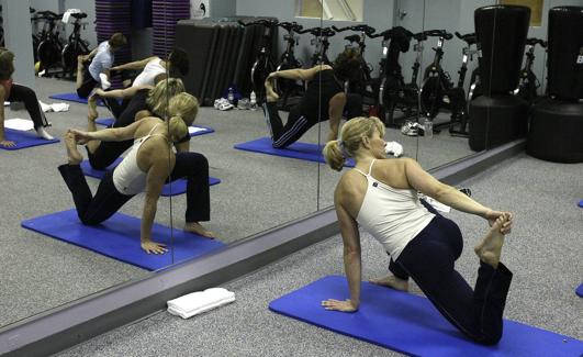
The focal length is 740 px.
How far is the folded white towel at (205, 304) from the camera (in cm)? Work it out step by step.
Opposite edges: (169, 312), (232, 291)
True size ≈ 33.1 cm
Size in pixels = √((232 − 169)² + (312 − 291)²) = 66 px
Distance from the camera = focal length × true size / size in pixels = 740 × 33.1 / 66 = 371.1 cm
